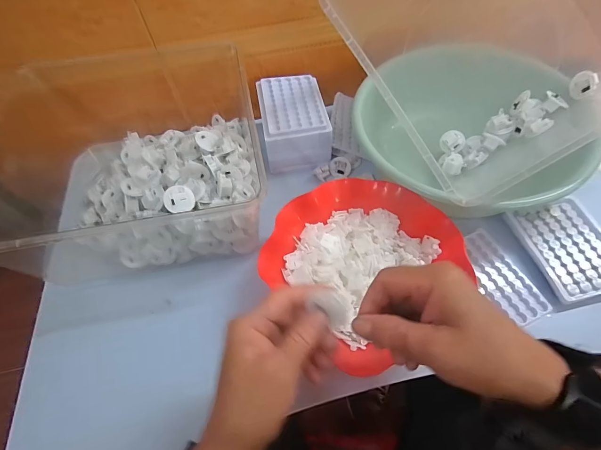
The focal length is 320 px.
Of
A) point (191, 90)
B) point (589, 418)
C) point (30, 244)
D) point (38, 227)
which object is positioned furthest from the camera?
point (38, 227)

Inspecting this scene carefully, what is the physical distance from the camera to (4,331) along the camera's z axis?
65.1cm

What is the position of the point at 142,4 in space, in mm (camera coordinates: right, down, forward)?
(-205, -287, 417)

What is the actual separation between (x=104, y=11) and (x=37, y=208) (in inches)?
15.97

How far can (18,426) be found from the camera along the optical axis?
32.8cm

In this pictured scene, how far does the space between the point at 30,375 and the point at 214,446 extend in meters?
0.281

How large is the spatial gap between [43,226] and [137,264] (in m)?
0.385

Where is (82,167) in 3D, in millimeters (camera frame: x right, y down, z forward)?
(-364, -96, 536)

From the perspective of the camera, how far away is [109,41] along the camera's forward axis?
17.73 inches

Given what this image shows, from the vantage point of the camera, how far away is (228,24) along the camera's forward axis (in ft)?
1.528

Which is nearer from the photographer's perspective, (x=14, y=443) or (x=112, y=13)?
(x=14, y=443)

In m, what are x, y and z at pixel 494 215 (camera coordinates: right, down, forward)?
(0.263, -0.013, 0.435)

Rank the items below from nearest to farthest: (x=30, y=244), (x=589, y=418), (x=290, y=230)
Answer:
(x=589, y=418) < (x=30, y=244) < (x=290, y=230)

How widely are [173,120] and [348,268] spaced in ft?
1.310

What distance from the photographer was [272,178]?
51.0cm

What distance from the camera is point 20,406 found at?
1.103 feet

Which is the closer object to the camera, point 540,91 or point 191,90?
point 540,91

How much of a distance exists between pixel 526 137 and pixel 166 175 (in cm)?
45.8

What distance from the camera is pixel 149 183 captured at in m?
0.400

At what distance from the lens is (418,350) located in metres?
0.194

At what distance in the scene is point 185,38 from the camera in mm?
471

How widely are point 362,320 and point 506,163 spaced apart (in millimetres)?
369

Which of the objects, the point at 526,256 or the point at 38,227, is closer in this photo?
the point at 526,256
